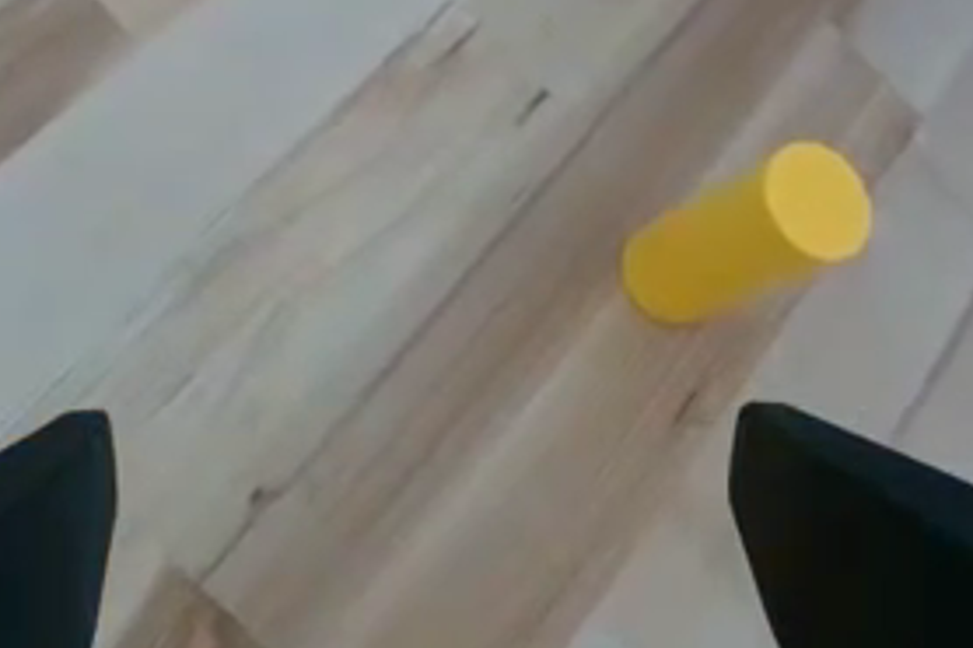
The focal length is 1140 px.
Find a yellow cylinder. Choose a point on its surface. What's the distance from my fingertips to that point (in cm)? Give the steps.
Where the fingertips would meet: pixel (424, 462), depth ≈ 11.0 cm
Yellow cylinder: pixel (747, 232), depth ≈ 26.1 cm
Forward = object depth − fingertip depth = 26.1 − 11.0 = 15.1 cm
Right of the fingertips ≈ 8.8 cm
Down from the fingertips ≈ -2.6 cm
Straight-line distance = √(forward² + right² + down²) = √(15.1² + 8.8² + (-2.6)²) = 17.7 cm
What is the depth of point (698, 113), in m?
0.332
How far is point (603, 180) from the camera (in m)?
0.315
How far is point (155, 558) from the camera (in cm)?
24.7
